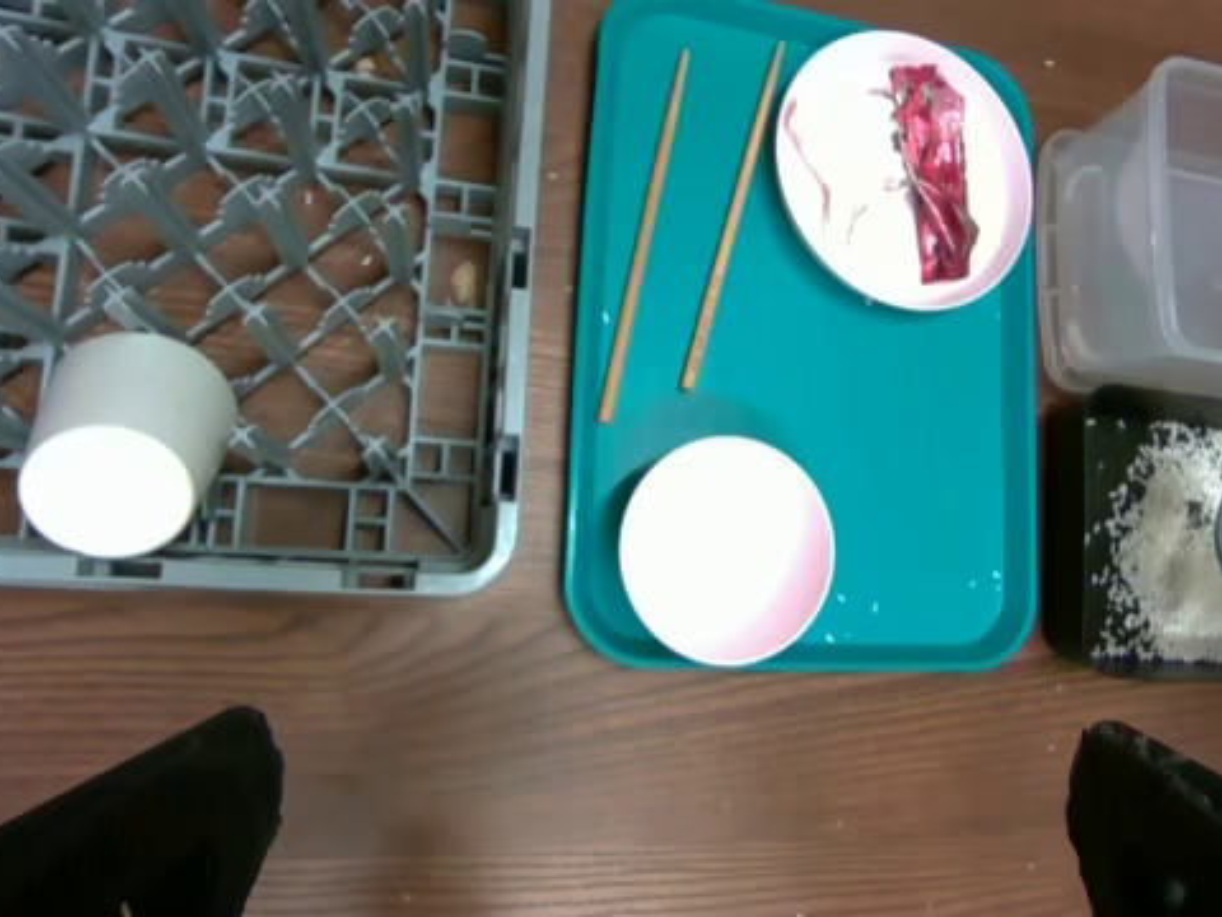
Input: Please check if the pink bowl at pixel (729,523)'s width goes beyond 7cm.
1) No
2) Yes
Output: 2
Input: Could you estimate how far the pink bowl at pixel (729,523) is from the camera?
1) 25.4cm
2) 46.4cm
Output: 2
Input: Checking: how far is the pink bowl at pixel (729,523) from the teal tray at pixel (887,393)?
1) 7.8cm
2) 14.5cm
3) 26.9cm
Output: 2
